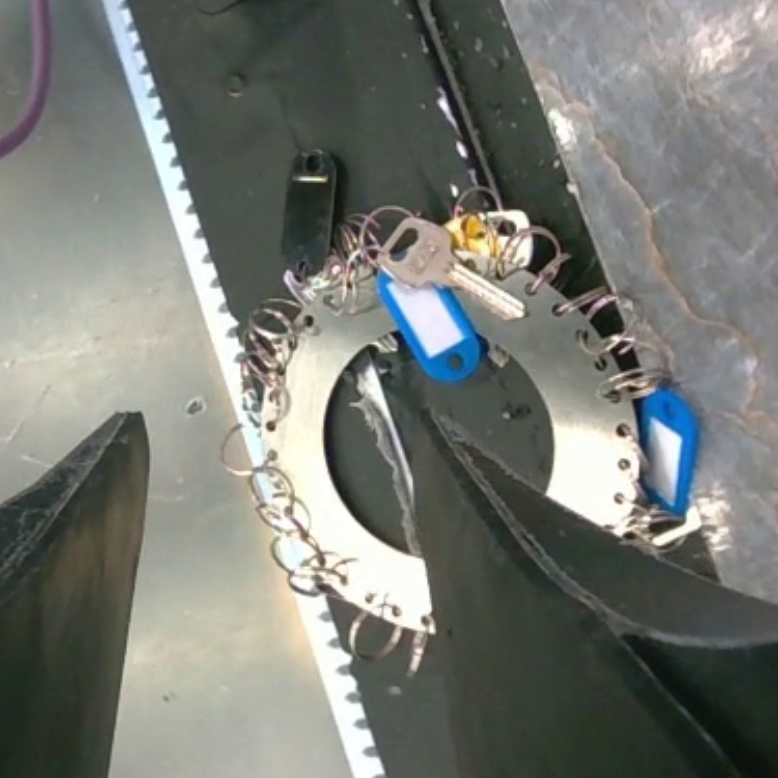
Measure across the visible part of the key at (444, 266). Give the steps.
Physical size ≈ 5.5 cm
Edges: (389, 238), (524, 306)
Size in the image = √((524 - 389)² + (306 - 238)²) = 151 px
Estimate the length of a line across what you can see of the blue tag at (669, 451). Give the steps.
Physical size ≈ 4.1 cm
Edges: (665, 388), (673, 512)
Size in the image = √((673 - 665)² + (512 - 388)²) = 124 px
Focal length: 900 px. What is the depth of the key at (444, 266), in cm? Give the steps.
Depth = focal length × physical size / size in the image = 900 × 5.5 / 151 = 32.8 cm
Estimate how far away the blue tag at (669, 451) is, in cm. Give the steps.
Depth = focal length × physical size / size in the image = 900 × 4.1 / 124 = 29.8 cm
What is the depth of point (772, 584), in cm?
27.6
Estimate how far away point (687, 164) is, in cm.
28.3
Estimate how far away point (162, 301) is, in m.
0.387
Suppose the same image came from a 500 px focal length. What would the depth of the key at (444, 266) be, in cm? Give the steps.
Depth = focal length × physical size / size in the image = 500 × 5.5 / 151 = 18.2 cm
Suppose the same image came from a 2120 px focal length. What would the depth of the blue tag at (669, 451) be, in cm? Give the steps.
Depth = focal length × physical size / size in the image = 2120 × 4.1 / 124 = 70.1 cm
